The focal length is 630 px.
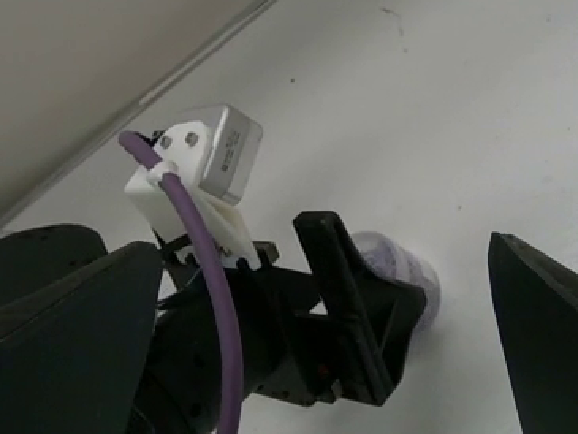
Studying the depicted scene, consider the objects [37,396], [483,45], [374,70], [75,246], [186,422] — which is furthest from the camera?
[374,70]

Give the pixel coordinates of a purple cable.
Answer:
(225,317)

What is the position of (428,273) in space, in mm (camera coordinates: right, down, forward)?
(91, 36, 404)

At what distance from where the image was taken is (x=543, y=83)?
40.5 cm

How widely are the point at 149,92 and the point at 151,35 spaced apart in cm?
7.3

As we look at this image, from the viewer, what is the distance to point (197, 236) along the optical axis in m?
0.256

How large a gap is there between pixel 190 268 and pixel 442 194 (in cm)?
19.5

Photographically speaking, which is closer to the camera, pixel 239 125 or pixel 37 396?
pixel 37 396

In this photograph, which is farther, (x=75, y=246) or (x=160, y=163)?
(x=160, y=163)

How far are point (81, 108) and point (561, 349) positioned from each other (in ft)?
2.403

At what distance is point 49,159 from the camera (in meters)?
0.818

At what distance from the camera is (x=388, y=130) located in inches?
18.76

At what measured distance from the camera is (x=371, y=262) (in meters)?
0.377

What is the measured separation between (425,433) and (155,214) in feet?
0.690

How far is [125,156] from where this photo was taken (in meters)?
0.697

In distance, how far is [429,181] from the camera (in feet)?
1.432

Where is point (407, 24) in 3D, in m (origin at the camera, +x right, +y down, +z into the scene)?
(0.099, -0.160, 0.505)

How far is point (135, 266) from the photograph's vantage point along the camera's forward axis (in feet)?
0.449
